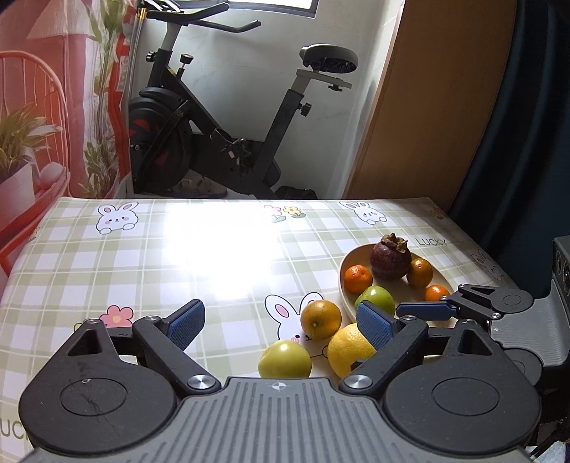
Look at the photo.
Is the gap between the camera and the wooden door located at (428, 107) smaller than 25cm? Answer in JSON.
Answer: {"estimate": false}
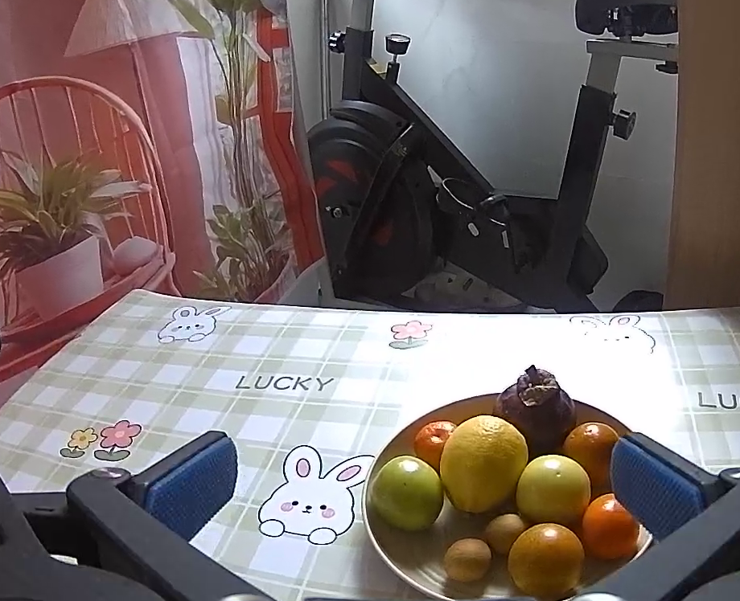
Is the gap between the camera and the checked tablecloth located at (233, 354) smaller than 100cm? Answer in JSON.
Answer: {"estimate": true}
